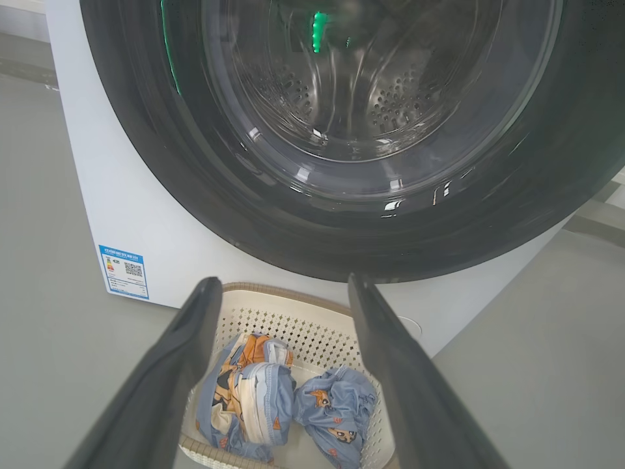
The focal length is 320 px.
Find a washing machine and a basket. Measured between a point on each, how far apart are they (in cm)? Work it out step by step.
Washing machine: pixel (321, 139), depth ≈ 36.6 cm
Basket: pixel (298, 318), depth ≈ 48.8 cm
Gap across the image ≈ 24.1 cm
Depth gap = 48.8 − 36.6 = 12.2 cm
Total distance = √(gap across the image² + depth gap²) = √(24.1² + 12.2²) = 27.0 cm
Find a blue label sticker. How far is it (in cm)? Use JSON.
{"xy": [125, 271], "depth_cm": 48.1}
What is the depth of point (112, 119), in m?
0.330
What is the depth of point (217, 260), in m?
0.451
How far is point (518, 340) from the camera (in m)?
0.677
